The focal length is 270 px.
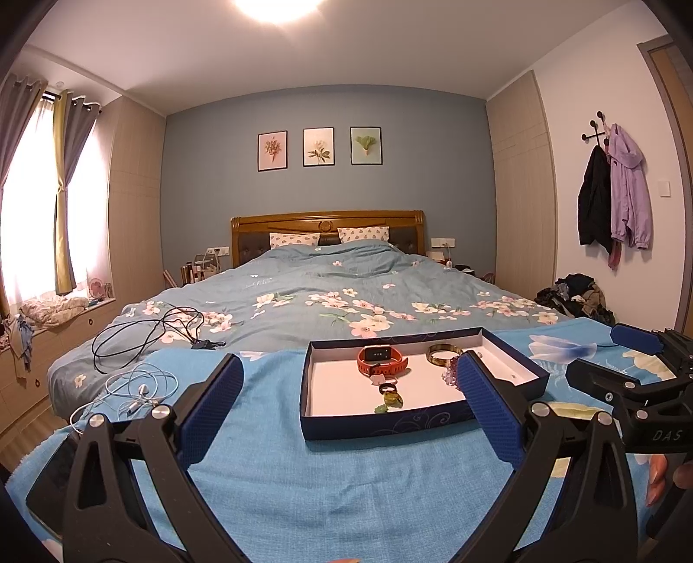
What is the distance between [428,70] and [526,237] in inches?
70.39

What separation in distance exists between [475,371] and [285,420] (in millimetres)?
235

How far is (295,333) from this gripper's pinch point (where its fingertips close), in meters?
0.52

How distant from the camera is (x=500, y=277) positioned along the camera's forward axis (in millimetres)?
2494

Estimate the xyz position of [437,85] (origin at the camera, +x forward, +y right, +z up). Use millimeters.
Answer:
(2090, 896, 1984)

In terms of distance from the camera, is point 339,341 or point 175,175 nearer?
point 339,341

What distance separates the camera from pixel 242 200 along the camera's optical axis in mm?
2364

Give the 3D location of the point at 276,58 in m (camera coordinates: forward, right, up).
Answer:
(1.605, -0.617, 1.852)

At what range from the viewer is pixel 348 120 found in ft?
7.41

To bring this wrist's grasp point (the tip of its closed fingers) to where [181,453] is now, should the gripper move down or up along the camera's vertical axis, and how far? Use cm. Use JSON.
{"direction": "down", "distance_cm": 1.6}

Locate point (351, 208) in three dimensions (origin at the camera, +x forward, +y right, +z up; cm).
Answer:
(241.9, 1.3, 65.4)

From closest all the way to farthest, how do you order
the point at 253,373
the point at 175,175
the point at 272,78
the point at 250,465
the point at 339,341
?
the point at 250,465 < the point at 253,373 < the point at 339,341 < the point at 272,78 < the point at 175,175

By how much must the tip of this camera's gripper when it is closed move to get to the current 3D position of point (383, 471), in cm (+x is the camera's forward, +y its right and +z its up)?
(5.6, 3.0, -13.2)

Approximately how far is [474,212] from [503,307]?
1.90 meters

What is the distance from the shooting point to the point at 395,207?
243.1 centimetres

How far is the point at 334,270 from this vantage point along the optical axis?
5.353 feet

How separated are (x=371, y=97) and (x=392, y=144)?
0.56 m

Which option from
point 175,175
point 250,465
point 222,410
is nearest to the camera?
point 222,410

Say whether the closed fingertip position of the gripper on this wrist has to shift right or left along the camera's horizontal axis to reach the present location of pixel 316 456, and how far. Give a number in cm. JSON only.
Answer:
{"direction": "left", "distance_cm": 3.0}

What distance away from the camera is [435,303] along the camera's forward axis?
1.02m

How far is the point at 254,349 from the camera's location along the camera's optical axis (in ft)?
1.84

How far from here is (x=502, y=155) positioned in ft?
7.15

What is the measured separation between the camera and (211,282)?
1.36 meters

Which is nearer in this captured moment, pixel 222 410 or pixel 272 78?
pixel 222 410

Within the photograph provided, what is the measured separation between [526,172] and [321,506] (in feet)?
8.52

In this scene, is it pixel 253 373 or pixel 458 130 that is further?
pixel 458 130

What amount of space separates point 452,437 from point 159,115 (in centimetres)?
342.8
